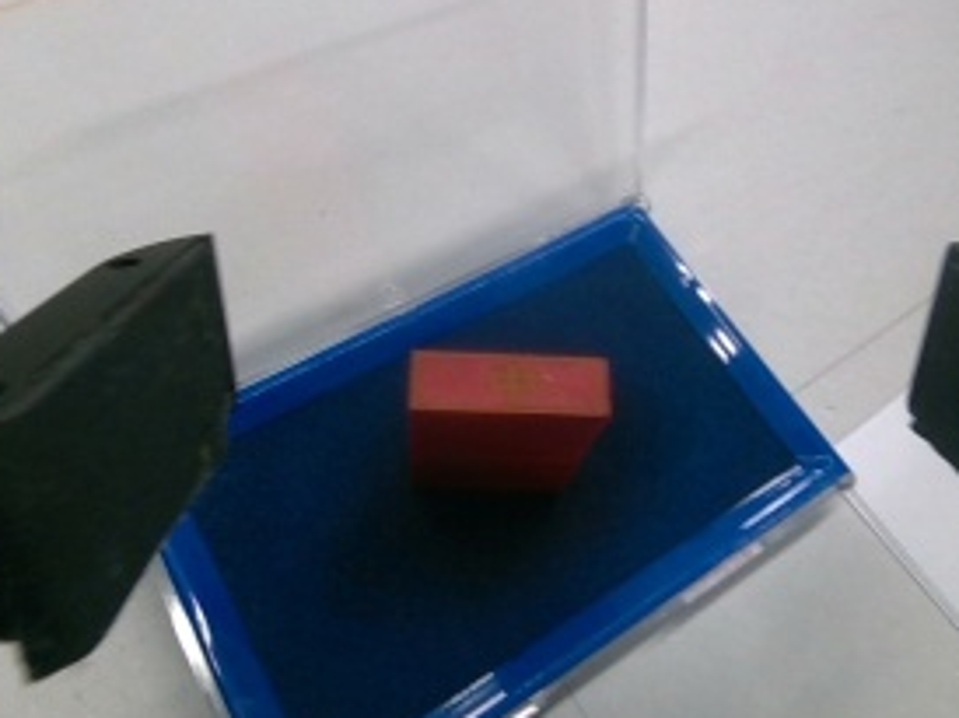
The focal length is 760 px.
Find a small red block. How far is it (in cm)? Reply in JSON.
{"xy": [509, 418], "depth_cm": 12.5}
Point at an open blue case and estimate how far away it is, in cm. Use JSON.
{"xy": [656, 537], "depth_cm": 15.7}
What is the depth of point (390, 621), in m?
0.144
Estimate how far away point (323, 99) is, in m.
0.217
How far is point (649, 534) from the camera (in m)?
0.157
